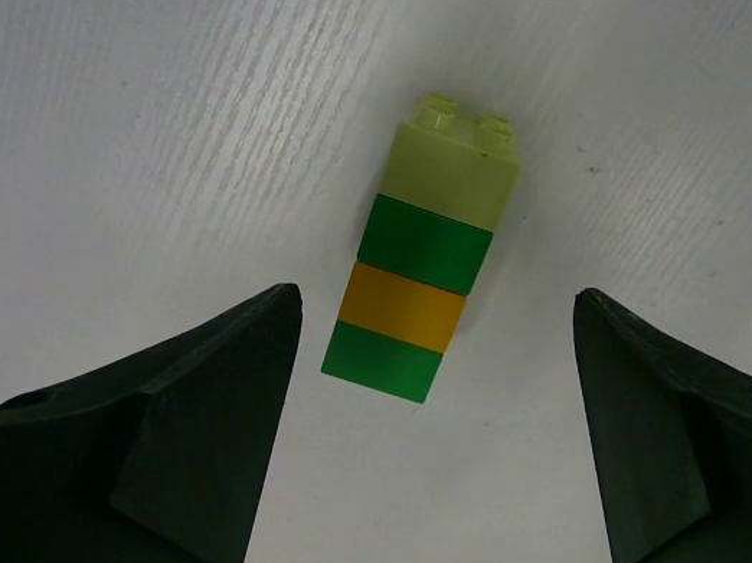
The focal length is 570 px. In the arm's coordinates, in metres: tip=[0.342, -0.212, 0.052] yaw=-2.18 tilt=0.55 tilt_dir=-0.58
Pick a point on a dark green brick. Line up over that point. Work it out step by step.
Dark green brick: pixel (409, 241)
Going straight down, the gripper lands at: (433, 298)
Offset right in the picture: about -0.006 m
Offset up in the picture: about 0.017 m
Picture right, in the arm's axes = (cos(yaw), sin(yaw)) = (cos(-2.18), sin(-2.18)) = (-0.572, -0.820)
Picture up, in the arm's axes = (-sin(yaw), cos(yaw)) = (0.820, -0.572)
Move = offset right * picture right + offset up * picture up = -0.006 * (-0.572, -0.820) + 0.017 * (0.820, -0.572) = (0.017, -0.005) m
New position = tip + move = (0.342, -0.212) + (0.017, -0.005) = (0.359, -0.217) m
Length of the move = sqrt(0.017^2 + (-0.005)^2) = 0.018 m
Already lined up (within 0.02 m)? 0.018 < 0.02, so yes
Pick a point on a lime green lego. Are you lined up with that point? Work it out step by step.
Lime green lego: pixel (454, 161)
Going straight down, the gripper lands at: (433, 298)
Offset right in the picture: about 0.006 m
Offset up in the picture: about 0.037 m
Picture right, in the arm's axes = (cos(yaw), sin(yaw)) = (cos(-2.18), sin(-2.18)) = (-0.572, -0.820)
Picture up, in the arm's axes = (-sin(yaw), cos(yaw)) = (0.820, -0.572)
Move = offset right * picture right + offset up * picture up = 0.006 * (-0.572, -0.820) + 0.037 * (0.820, -0.572) = (0.027, -0.026) m
New position = tip + move = (0.342, -0.212) + (0.027, -0.026) = (0.369, -0.238) m
Length of the move = sqrt(0.027^2 + (-0.026)^2) = 0.037 m
Lined up (within 0.02 m)? 0.037 >= 0.02, so no
